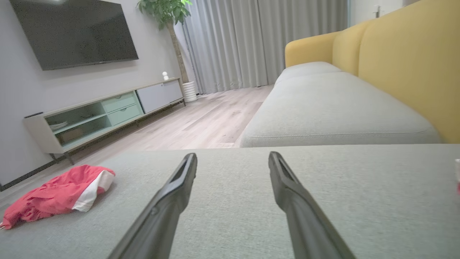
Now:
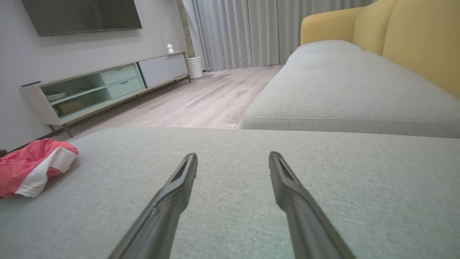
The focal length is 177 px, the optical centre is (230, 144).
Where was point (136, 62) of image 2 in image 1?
[134, 90]
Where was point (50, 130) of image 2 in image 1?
[51, 158]
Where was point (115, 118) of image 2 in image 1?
[115, 143]
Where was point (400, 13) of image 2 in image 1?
[368, 40]
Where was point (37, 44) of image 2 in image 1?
[41, 77]
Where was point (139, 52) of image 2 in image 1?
[136, 80]
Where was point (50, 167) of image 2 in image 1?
[98, 187]
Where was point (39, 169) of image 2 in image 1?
[91, 189]
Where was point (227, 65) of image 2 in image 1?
[219, 88]
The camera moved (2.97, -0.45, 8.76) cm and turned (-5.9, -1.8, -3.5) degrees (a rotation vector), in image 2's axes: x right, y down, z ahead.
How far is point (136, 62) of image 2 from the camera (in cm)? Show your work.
In image 1: (134, 90)
Lens distortion: small
Corrected for the turn = (134, 90) rotated by (5.9, 1.8, 3.5) degrees = (142, 65)
Parallax in x = 142 - 136 = 6 px, too small to triangulate
Depth ≈ 205.3 cm
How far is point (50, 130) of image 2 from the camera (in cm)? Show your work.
In image 1: (51, 158)
Lens distortion: too large to triangulate
Depth ≈ 168.0 cm
